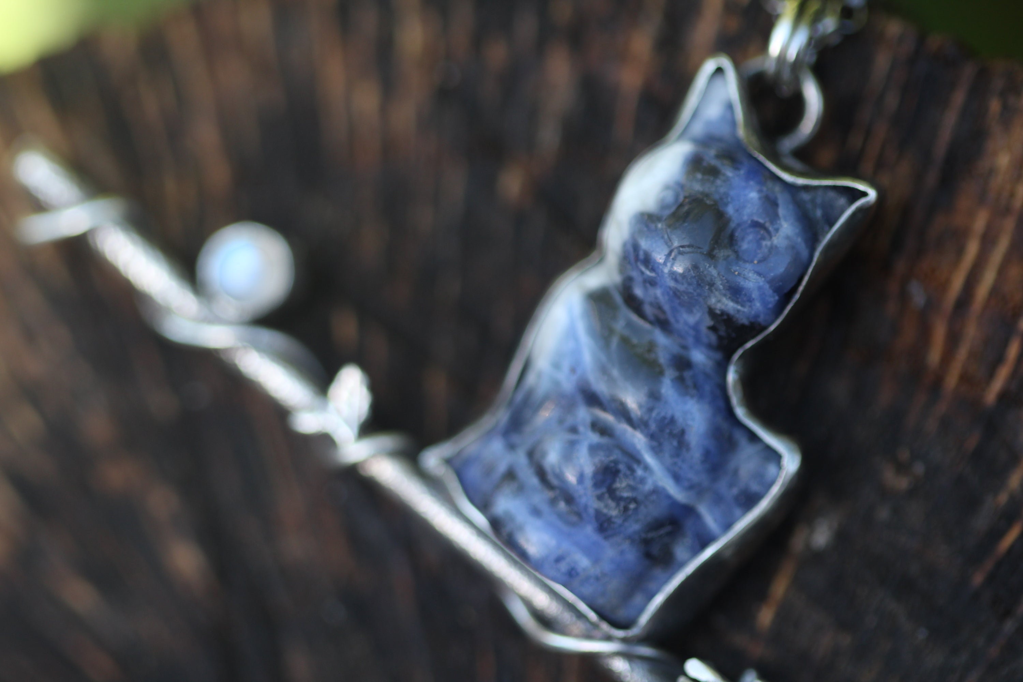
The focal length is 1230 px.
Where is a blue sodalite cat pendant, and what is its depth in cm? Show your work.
Location: (655, 375)
Edge pixels: (569, 596), (741, 81)
Apparent size = √((741 - 569)² + (596 - 81)²) = 543 px
Actual size ≈ 2.8 cm
Depth = focal length · actual size / apparent size = 1230 · 2.8 / 543 = 6.3 cm
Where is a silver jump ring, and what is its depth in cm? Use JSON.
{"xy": [808, 103], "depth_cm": 6.5}
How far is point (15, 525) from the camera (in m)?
0.096
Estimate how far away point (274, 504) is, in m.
0.088
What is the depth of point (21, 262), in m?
0.096
